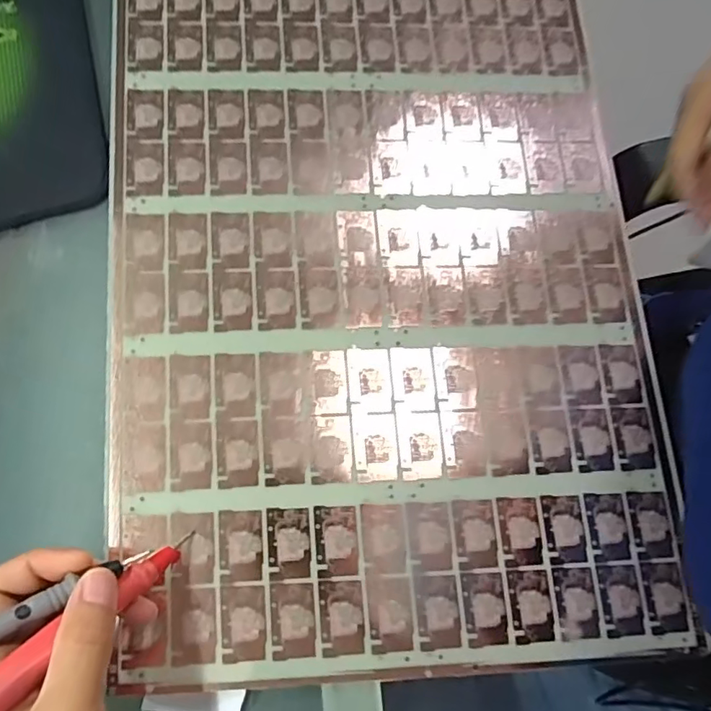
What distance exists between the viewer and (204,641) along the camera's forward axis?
9.02 inches

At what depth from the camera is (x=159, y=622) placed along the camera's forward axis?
229 millimetres

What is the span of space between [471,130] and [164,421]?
25.7 cm

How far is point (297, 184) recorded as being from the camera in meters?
0.330

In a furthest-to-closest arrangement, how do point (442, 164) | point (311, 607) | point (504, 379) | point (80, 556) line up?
point (442, 164), point (504, 379), point (311, 607), point (80, 556)

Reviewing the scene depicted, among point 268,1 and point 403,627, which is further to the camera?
point 268,1

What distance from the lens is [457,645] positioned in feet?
0.819

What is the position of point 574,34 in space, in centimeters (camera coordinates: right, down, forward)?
(13.8, -20.5, 41.7)

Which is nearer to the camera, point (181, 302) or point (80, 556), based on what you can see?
point (80, 556)

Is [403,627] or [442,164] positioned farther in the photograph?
[442,164]

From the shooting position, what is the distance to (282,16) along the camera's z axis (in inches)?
14.54

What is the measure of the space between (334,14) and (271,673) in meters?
0.392

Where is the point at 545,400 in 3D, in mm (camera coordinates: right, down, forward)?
(102, 28, 311)

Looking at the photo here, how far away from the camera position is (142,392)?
0.880 ft

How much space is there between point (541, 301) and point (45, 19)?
369mm

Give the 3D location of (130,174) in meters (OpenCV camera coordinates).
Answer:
(-0.131, -0.101, 0.311)

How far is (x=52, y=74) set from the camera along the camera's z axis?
0.356 meters

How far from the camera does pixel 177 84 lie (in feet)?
1.119

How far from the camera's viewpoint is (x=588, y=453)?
30.4 centimetres

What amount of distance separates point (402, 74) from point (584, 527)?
291 mm

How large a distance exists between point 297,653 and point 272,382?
5.41 inches

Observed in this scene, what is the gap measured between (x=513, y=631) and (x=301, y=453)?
137mm

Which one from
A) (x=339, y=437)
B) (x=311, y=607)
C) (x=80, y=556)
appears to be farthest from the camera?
(x=339, y=437)
